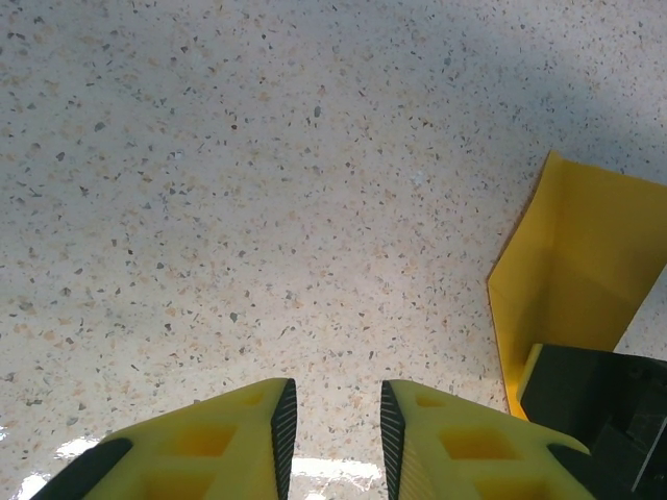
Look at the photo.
Q1. How far away does the plane at 584,271 sit from the point where this was shot? Roughly is fine. Tell me briefly.
A1. 242 mm, roughly.

Q2. Would point 90,89 be farther from the viewpoint than point 558,210? Return a boolean.
A2. False

Q3. How far do you reckon point 90,89 is from point 243,338? Roughly is fine. Tell me briefly.
A3. It's about 122 mm.

Q4. Please report the distance between the lens and point 22,449. Roughly is fine. Tell me briefly.
A4. 155 mm or so.

Q5. If I'm looking through this camera, how far away is point 243,338? Roughly is fine. Tell me briefly.
A5. Its depth is about 185 mm.

Q6. Check whether the distance from the camera to point 144,84 exceeds 270 mm. Return a boolean.
A6. False

